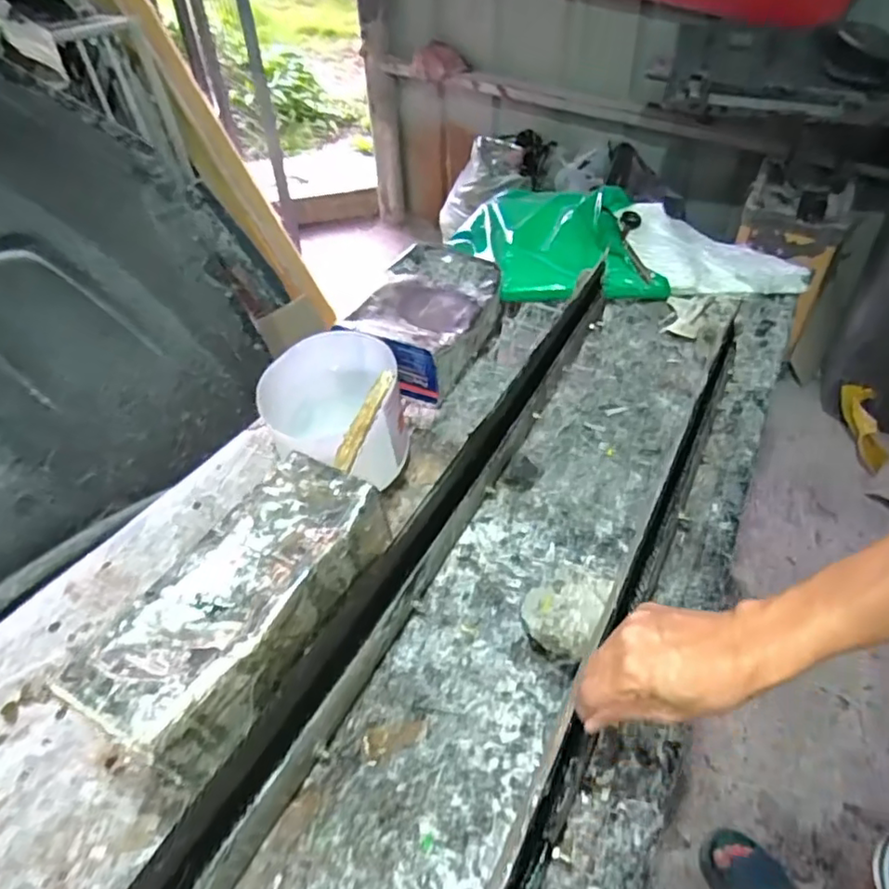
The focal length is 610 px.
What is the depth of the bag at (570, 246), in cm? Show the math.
Edge pixels: (448, 243), (670, 294)
Physical size ≈ 41.2 cm
Size in the image = sqrt((670 - 448)^2 + (294 - 243)^2) = 228 px
Distance = focal length * physical size / size in the image = 610 * 41.2 / 228 = 110.2 cm
